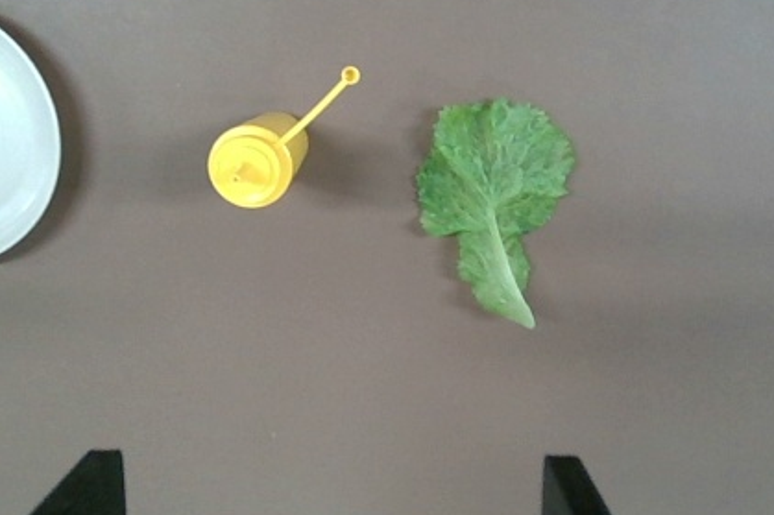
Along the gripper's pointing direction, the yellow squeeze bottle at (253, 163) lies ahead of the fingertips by 24.1 centimetres.
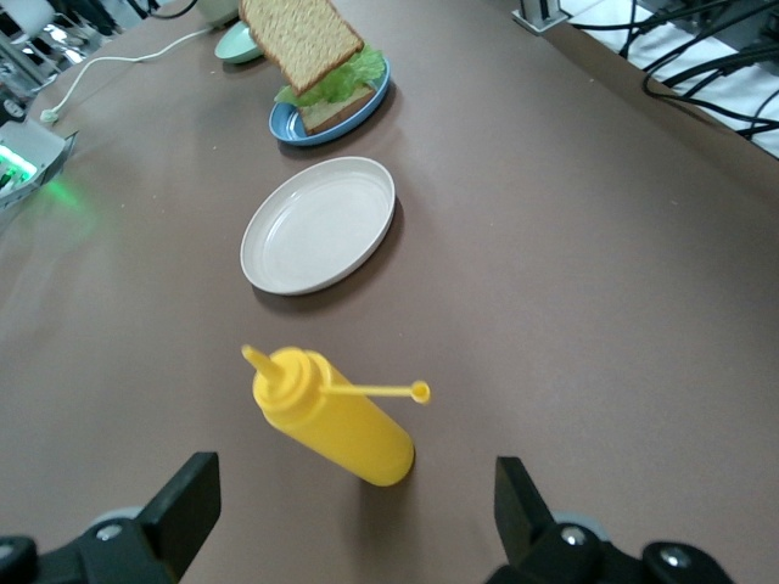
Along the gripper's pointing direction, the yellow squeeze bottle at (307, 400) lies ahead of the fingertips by 9.0 centimetres.
